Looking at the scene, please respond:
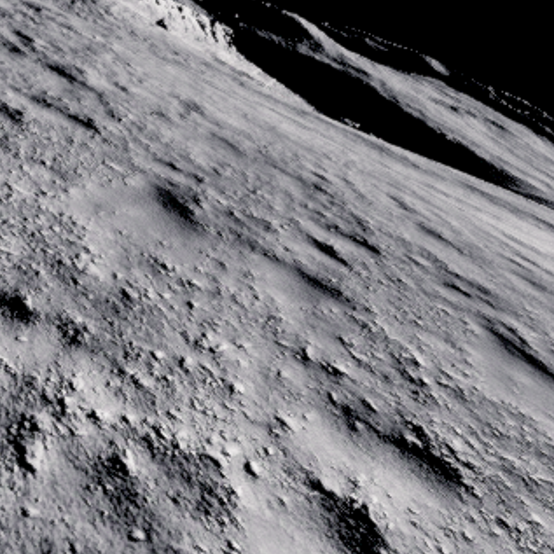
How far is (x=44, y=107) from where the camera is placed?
700 centimetres

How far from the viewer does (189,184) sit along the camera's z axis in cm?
675

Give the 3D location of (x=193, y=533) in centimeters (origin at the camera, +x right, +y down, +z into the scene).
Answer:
(-36, 107, 252)

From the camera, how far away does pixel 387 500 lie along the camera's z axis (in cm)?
330

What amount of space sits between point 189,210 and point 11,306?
2867mm

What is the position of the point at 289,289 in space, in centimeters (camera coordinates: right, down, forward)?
(10, 8, 526)

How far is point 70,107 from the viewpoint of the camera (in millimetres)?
7513

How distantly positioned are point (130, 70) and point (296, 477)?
37.0 feet

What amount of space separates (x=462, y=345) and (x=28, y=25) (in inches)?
450

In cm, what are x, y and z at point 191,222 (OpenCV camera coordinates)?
(-89, -58, 568)

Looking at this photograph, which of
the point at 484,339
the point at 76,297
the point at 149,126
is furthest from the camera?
the point at 149,126

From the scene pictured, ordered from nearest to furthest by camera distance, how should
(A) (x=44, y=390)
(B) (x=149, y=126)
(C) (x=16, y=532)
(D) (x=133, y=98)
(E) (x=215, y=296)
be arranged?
(C) (x=16, y=532) < (A) (x=44, y=390) < (E) (x=215, y=296) < (B) (x=149, y=126) < (D) (x=133, y=98)

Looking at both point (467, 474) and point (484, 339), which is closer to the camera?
point (467, 474)

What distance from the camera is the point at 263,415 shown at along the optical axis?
3.49 metres

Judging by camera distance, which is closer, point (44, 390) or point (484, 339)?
point (44, 390)

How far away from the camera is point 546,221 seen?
165 ft

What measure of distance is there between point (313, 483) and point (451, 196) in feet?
119

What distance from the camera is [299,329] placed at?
4.66m

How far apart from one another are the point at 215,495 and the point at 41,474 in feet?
2.64

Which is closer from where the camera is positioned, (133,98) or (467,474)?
(467,474)

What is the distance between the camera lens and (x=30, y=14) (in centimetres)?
1358

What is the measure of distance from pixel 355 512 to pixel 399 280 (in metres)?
4.11

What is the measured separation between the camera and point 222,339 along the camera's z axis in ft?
13.2
